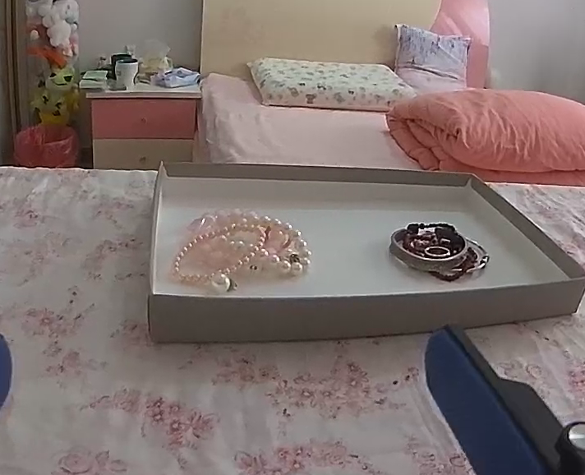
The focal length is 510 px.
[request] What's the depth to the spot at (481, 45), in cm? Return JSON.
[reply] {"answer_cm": 241.1}
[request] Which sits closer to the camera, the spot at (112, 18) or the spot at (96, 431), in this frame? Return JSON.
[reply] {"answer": "spot at (96, 431)"}
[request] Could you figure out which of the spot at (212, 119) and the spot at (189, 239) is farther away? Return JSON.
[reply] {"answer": "spot at (212, 119)"}
